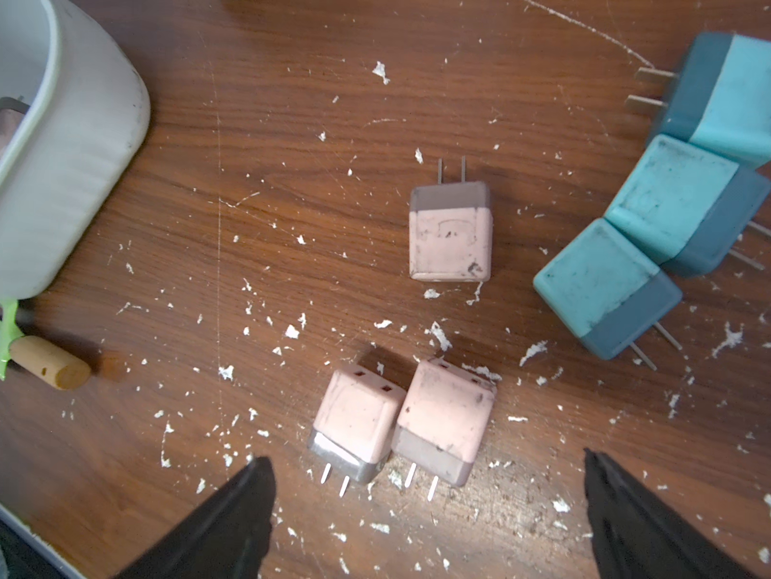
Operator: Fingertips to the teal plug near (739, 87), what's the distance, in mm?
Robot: 185
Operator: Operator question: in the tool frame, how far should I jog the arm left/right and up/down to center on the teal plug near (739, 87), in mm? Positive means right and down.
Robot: 129, -98
